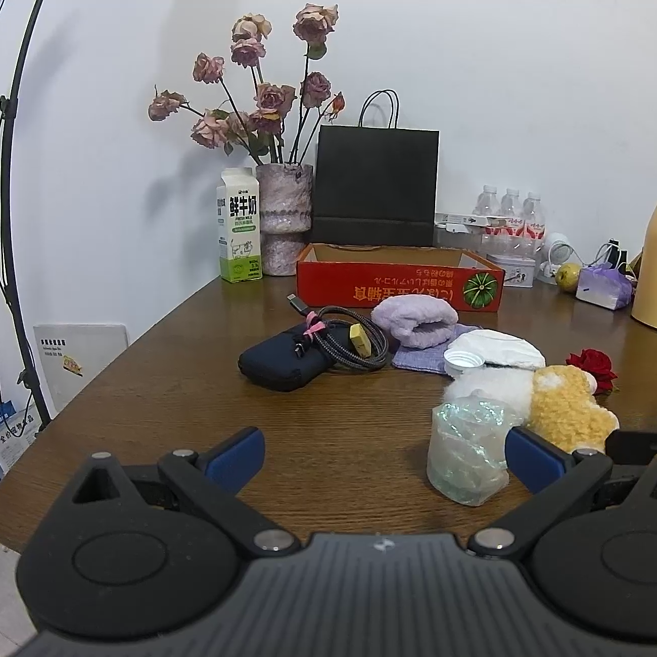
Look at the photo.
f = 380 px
1. Coming at the iridescent plastic wrapper located at (467, 466) from the same side as the dark pouch located at (273, 366): is that the left or right in the camera image?
left
2. If I drag the dark pouch located at (273, 366) straight toward the iridescent plastic wrapper located at (467, 466), which way does it move in the image, left or right?
right
3. Someone says the plush located at (419, 320) is nearer to the camera than the iridescent plastic wrapper located at (467, 466). Are they right?
no
4. If a horizontal line swept down the image from its top edge, which would it touch first, the plush located at (419, 320) or the iridescent plastic wrapper located at (467, 466)?
the plush
